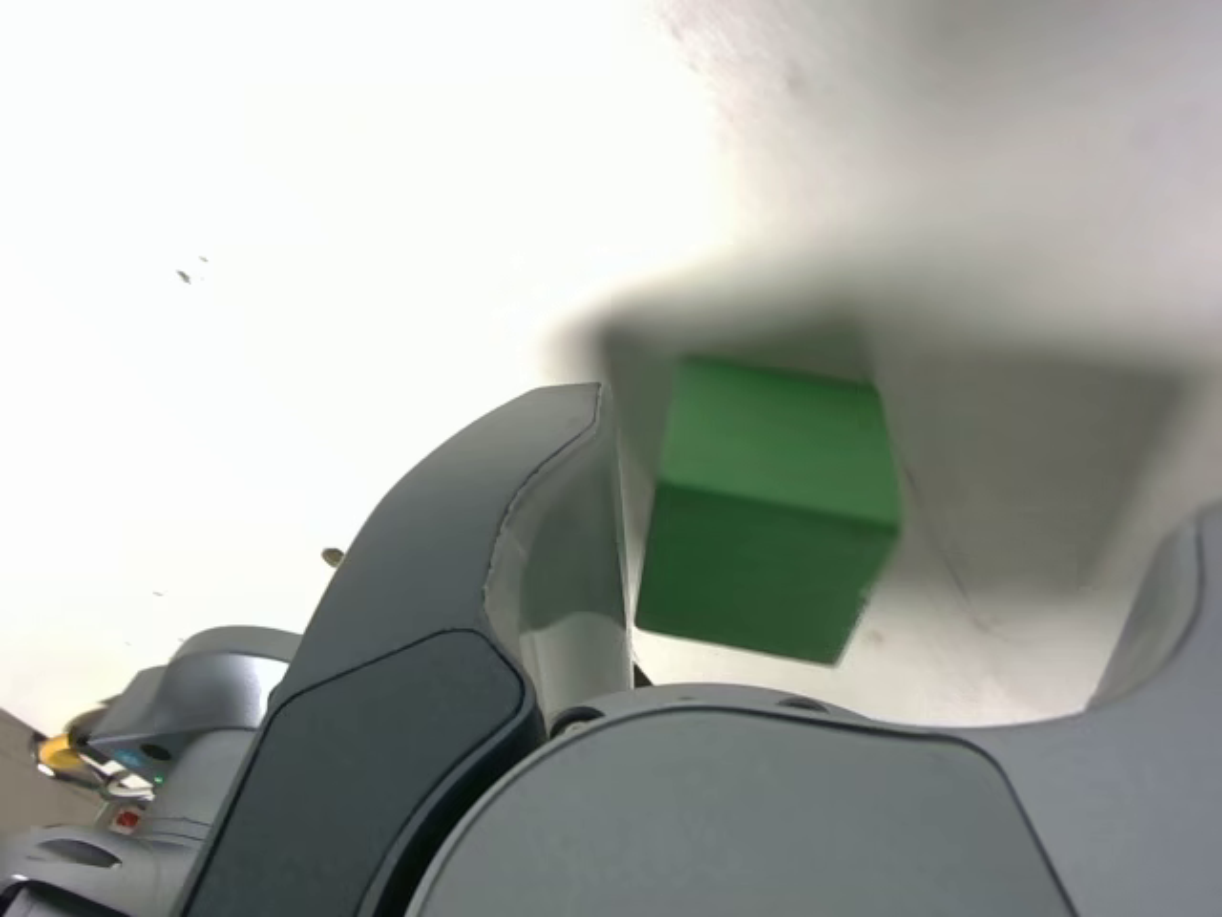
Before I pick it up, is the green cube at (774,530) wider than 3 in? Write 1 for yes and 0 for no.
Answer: 0
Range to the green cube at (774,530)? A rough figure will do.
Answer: around 5 in
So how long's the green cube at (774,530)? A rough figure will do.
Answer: around 2 in
